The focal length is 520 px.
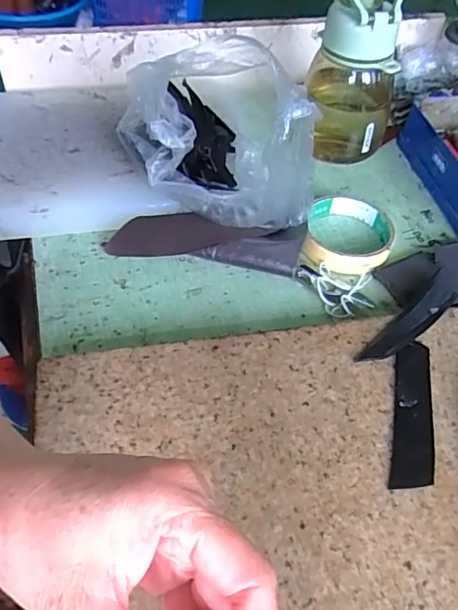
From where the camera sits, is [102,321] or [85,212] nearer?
[102,321]

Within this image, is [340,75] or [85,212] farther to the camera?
[340,75]

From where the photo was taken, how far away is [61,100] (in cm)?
55.8

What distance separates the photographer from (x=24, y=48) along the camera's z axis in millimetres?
548

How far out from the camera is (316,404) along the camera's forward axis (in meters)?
0.344

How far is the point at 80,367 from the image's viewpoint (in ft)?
1.146

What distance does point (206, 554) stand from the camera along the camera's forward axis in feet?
0.530

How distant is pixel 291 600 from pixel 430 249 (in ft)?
1.101

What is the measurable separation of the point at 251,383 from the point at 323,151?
339 mm

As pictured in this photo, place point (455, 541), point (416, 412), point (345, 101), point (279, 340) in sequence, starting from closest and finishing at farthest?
point (455, 541) < point (416, 412) < point (279, 340) < point (345, 101)

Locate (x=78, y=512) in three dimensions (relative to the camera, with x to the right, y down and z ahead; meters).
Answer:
(-0.048, 0.067, 0.166)

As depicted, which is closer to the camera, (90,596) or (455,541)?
(90,596)

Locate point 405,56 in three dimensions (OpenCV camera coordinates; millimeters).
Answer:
(225, -316, 663)

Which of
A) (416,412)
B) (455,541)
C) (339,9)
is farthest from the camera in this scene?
(339,9)

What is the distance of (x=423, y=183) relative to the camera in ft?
1.831

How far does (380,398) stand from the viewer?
0.351 m

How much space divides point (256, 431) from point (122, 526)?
171 millimetres

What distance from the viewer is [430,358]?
376 millimetres

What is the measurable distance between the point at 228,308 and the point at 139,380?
0.109 meters

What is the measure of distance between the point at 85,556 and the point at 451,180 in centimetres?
49.2

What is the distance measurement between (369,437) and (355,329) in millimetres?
87

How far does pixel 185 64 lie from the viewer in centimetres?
42.6

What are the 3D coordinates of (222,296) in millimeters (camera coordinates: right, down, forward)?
(-6, -6, 429)
